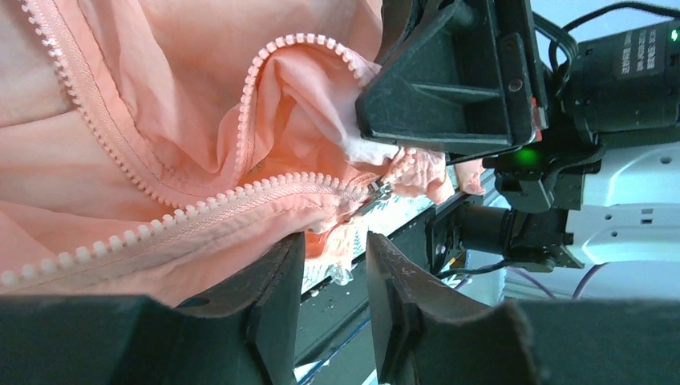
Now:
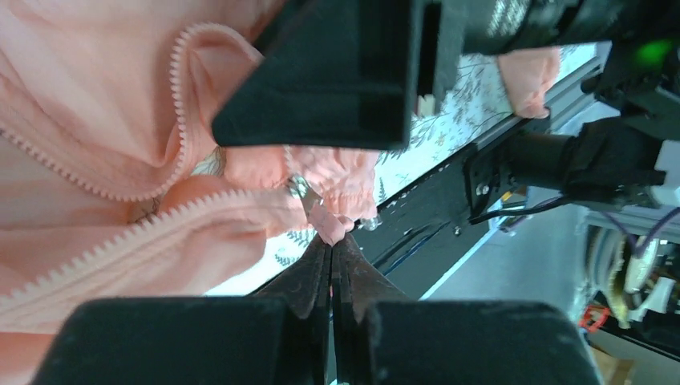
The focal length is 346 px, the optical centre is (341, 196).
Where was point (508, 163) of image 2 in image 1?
[458, 228]
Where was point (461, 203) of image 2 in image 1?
[423, 260]
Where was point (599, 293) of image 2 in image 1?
hidden
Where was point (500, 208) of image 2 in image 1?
[450, 270]
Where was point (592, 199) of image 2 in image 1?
[531, 261]
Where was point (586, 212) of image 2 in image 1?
[503, 285]
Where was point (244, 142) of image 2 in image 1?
moved
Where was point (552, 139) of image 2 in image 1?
[493, 210]
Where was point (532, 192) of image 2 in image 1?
[469, 259]
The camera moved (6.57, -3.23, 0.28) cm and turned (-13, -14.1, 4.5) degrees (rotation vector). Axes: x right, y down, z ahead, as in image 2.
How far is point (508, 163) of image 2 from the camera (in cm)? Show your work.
Same point in image 1: (458, 228)
Lens distortion: small
With the camera's turn undone = (458, 228) rotated by (13, 14.1, -4.5) degrees = (565, 134)
Shift in x = 565 - 508 = 57 px
Pixels from centre = 565 - 341 = 224 px
Depth = (focal length * move right - pixels from centre * move ahead) / shift = (346 * 6.57 - 224 * 0.28) / 57 = (2273.22 - 62.72) / 57 = 2210.5 / 57 = 38.8 cm
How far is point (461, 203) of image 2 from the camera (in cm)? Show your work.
Same point in image 1: (423, 260)
Lens distortion: small
With the camera's turn undone = (423, 260) rotated by (13, 14.1, -4.5) degrees = (521, 172)
Shift in x = 521 - 461 = 60 px
Pixels from centre = 521 - 341 = 180 px
Depth = (focal length * move right - pixels from centre * move ahead) / shift = (346 * 6.57 - 180 * 0.28) / 60 = (2273.22 - 50.4) / 60 = 2222.82 / 60 = 37.0 cm
